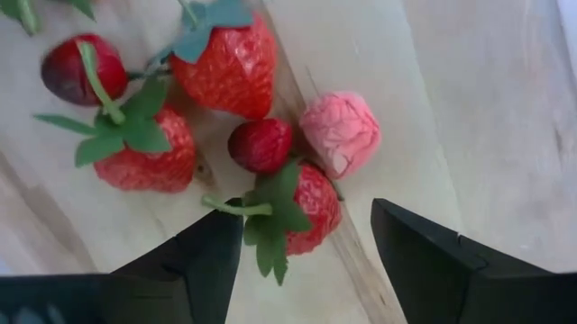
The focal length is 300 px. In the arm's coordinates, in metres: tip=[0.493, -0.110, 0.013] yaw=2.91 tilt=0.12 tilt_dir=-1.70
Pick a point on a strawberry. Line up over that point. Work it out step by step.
Strawberry: pixel (302, 207)
Spot straight below the gripper: (317, 211)
Gap right in the image ≈ -0.006 m
Gap up in the image ≈ 0.007 m
Image right, in the arm's axes = (cos(yaw), sin(yaw)) = (cos(2.91), sin(2.91)) = (-0.973, 0.230)
Image up, in the arm's axes = (-sin(yaw), cos(yaw)) = (-0.230, -0.973)
Move = gap right * image right + gap up * image up = -0.006 * (-0.973, 0.230) + 0.007 * (-0.230, -0.973) = (0.004, -0.008) m
Target = tip + move = (0.493, -0.110) + (0.004, -0.008) = (0.497, -0.118) m
Length of the move = sqrt(0.004^2 + (-0.008)^2) = 0.009 m
Lined up before moving (within 0.02 m)? 0.009 < 0.02, so yes
